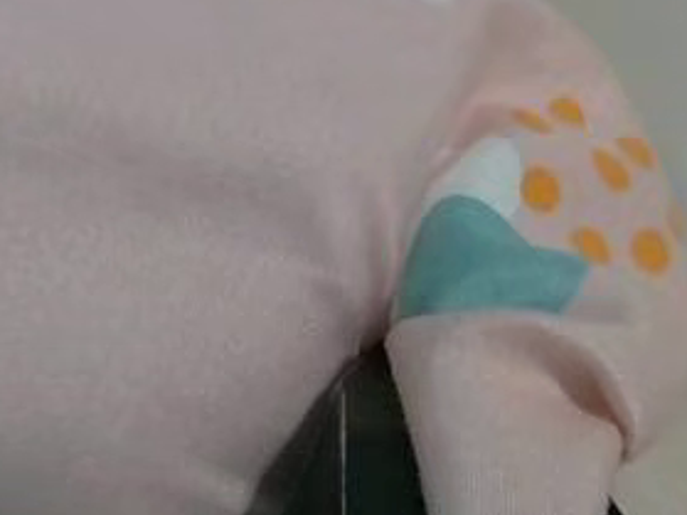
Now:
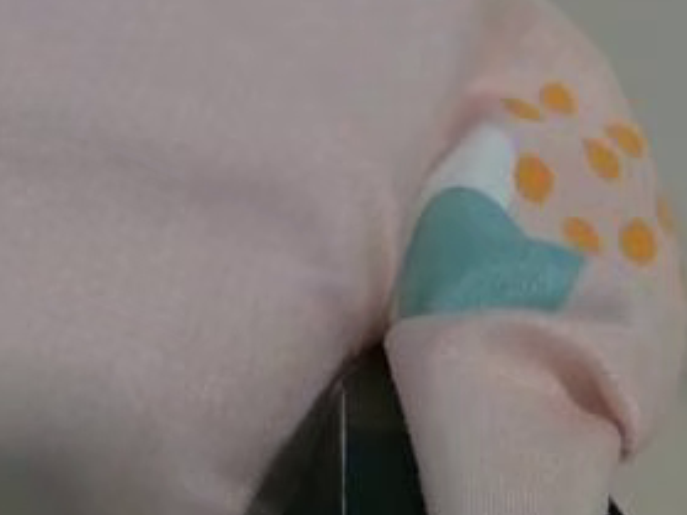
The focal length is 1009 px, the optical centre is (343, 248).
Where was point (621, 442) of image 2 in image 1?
on the gripper
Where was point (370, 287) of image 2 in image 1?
moved
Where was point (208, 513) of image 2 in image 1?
moved
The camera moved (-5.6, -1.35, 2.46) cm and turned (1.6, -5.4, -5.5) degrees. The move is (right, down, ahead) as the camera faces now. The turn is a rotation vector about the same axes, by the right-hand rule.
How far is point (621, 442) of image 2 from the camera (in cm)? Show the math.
Same point in image 1: it moves with the camera, so can't triangulate
Depth ~ 8.7 cm
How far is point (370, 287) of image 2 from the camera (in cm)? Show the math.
Same point in image 1: it moved, so can't triangulate
Depth ~ 10.1 cm
